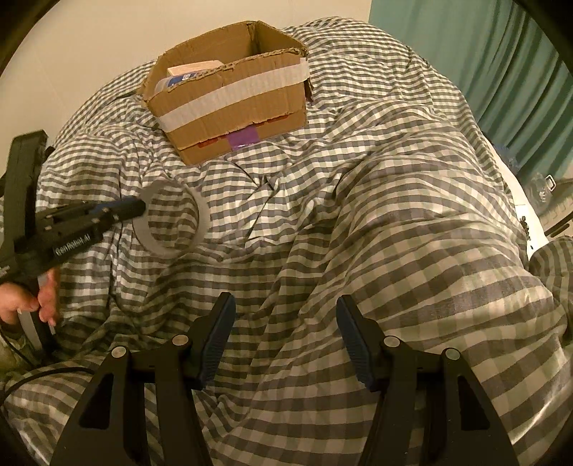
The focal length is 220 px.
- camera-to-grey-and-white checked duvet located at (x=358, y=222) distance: 7.7 inches
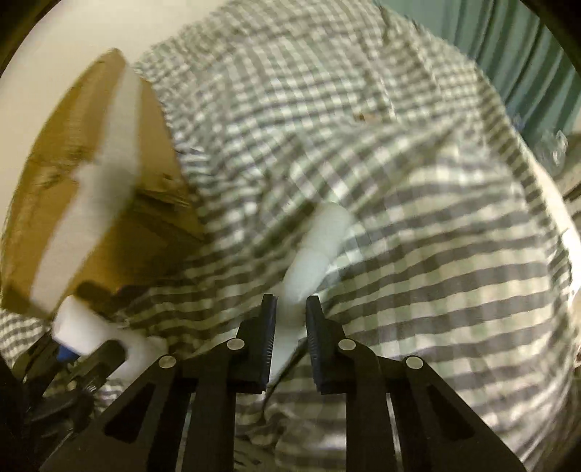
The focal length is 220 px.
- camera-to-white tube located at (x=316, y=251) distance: 5.1 inches
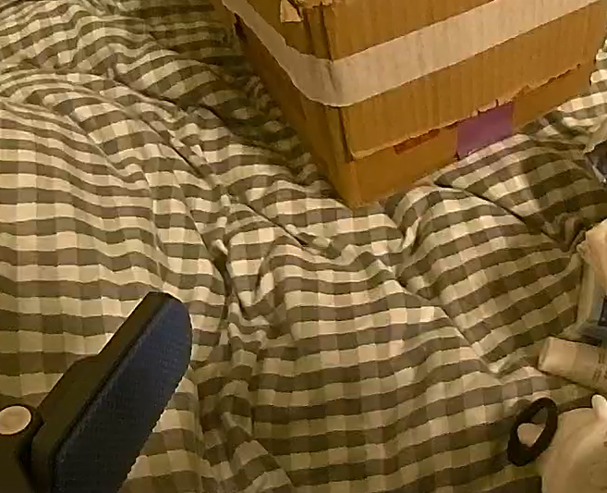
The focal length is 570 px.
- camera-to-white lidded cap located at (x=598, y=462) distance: 8.4 inches
